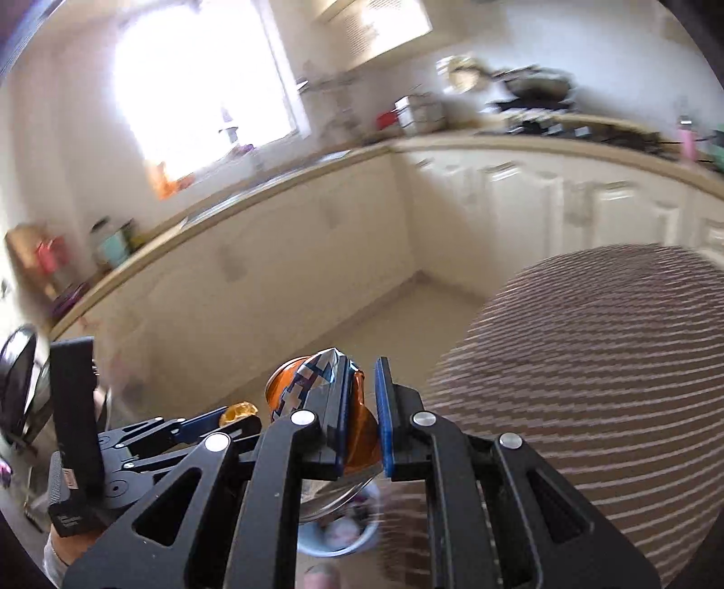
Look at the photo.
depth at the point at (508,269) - 1.025 m
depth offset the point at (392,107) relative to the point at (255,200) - 0.711 m
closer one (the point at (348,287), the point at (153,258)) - the point at (153,258)
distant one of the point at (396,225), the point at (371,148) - the point at (396,225)
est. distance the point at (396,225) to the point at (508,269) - 0.577 m
